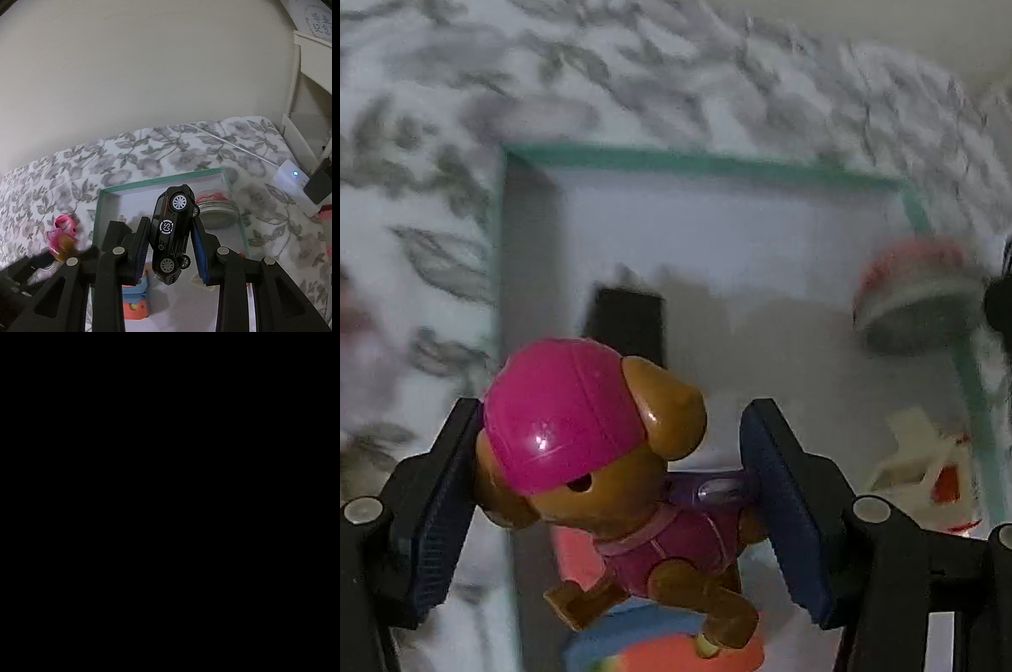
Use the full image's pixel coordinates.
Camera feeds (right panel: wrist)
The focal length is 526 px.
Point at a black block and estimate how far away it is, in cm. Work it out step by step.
Pixel: (628, 325)
Edges: (588, 311), (666, 331)
Span in pixels = √((666 - 588)² + (331 - 311)²) = 81 px
True span ≈ 2.8 cm
Depth = focal length · true span / span in pixels = 526 · 2.8 / 81 = 18.2 cm
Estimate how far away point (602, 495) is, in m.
0.086
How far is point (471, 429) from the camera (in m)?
0.097
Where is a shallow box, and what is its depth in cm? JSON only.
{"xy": [700, 162], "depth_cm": 24.1}
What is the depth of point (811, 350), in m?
0.233
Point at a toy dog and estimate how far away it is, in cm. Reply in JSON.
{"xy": [606, 482], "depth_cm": 8.6}
